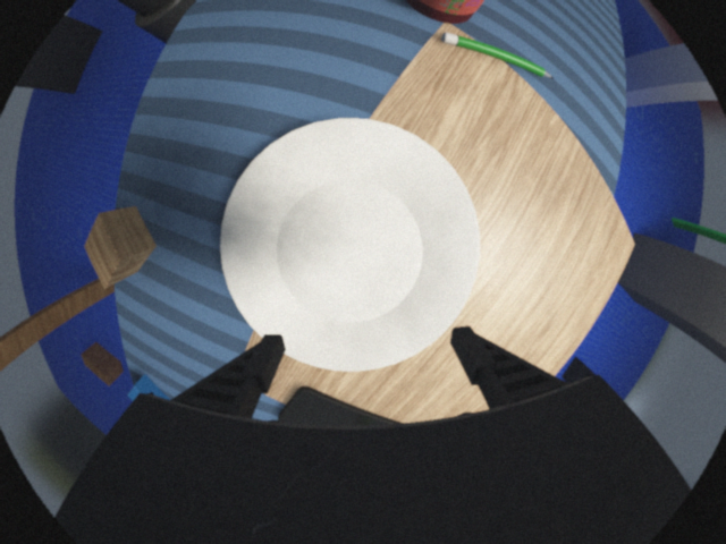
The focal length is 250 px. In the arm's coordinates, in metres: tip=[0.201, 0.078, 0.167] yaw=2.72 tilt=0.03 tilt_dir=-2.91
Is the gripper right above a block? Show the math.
Block: at (118, 245)
Going straight down, the gripper lands at: (361, 270)
Gap right in the picture ≈ -0.198 m
Gap up in the picture ≈ 0.045 m
Picture right, in the arm's axes = (cos(yaw), sin(yaw)) = (cos(2.72), sin(2.72)) = (-0.912, 0.409)
Picture up, in the arm's axes = (-sin(yaw), cos(yaw)) = (-0.409, -0.912)
Move = gap right × picture right + gap up × picture up = -0.198 × (-0.912, 0.409) + 0.045 × (-0.409, -0.912) = (0.162, -0.122) m
New position = tip + move = (0.201, 0.078) + (0.162, -0.122) = (0.363, -0.044) m
Distance to move = √(0.162² + (-0.122)²) = 0.203 m
Lined up (within 0.02 m)? 0.203 ≥ 0.02, so no
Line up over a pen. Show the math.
Pen: at (494, 53)
Going straight down, the gripper lands at: (361, 270)
Gap right in the picture ≈ 0.116 m
Gap up in the picture ≈ 0.181 m
Picture right, in the arm's axes = (cos(yaw), sin(yaw)) = (cos(2.72), sin(2.72)) = (-0.912, 0.409)
Picture up, in the arm's axes = (-sin(yaw), cos(yaw)) = (-0.409, -0.912)
Move = gap right × picture right + gap up × picture up = 0.116 × (-0.912, 0.409) + 0.181 × (-0.409, -0.912) = (-0.180, -0.118) m
New position = tip + move = (0.201, 0.078) + (-0.180, -0.118) = (0.021, -0.040) m
Distance to move = √((-0.180)² + (-0.118)²) = 0.215 m
Lined up to begin with (within 0.02 m)? 0.215 ≥ 0.02, so no
